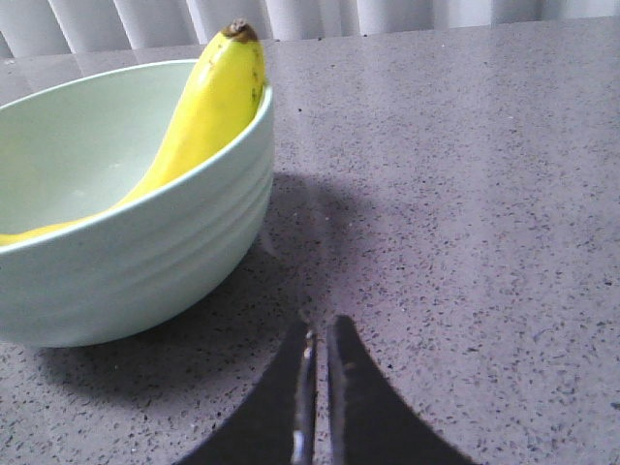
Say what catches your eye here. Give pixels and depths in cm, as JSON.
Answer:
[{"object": "bowl", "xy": [125, 242], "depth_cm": 16.4}]

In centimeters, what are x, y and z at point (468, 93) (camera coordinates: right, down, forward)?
(13.6, -11.4, 42.1)

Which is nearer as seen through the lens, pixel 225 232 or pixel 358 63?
pixel 225 232

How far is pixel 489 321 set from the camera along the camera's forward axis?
0.215 m

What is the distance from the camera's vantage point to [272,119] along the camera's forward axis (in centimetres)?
21.6

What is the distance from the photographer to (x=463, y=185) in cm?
30.7

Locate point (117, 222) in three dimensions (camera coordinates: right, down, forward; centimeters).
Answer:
(-6.4, 0.0, 15.7)

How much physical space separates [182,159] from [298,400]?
180 millimetres

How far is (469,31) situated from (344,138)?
276 millimetres

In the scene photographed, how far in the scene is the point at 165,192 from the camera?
6.35 inches

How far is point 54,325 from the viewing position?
0.590 feet

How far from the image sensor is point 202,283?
0.210 meters

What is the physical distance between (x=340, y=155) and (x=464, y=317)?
186mm

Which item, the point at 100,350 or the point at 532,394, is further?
the point at 100,350

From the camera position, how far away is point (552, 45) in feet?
1.570

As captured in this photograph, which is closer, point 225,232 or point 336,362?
point 336,362

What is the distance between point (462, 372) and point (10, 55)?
3.484 ft

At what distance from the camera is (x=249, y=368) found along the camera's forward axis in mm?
217
